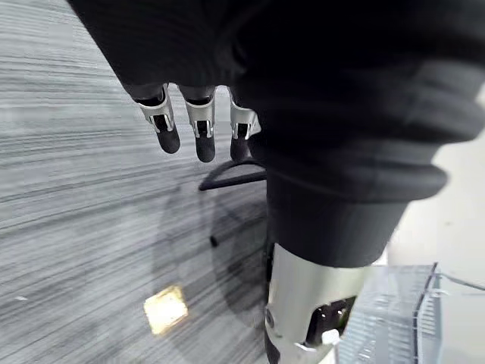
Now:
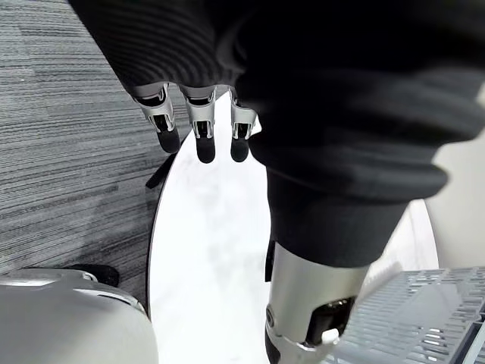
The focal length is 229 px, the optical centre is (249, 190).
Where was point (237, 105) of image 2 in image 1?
on the gripper
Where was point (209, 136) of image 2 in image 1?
on the gripper
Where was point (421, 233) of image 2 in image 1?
hidden
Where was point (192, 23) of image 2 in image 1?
on the gripper
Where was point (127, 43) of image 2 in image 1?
on the gripper
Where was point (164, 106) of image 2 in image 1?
on the gripper
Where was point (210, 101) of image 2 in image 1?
on the gripper
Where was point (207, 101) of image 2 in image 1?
on the gripper
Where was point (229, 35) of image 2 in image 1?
on the gripper
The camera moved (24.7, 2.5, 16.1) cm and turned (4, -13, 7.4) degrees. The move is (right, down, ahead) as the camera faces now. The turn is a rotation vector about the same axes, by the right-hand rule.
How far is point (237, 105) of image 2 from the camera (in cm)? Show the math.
Same point in image 1: it moves with the camera, so can't triangulate
Estimated depth ≈ 14.1 cm
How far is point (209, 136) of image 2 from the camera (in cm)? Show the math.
Same point in image 1: it moves with the camera, so can't triangulate
Estimated depth ≈ 18.2 cm
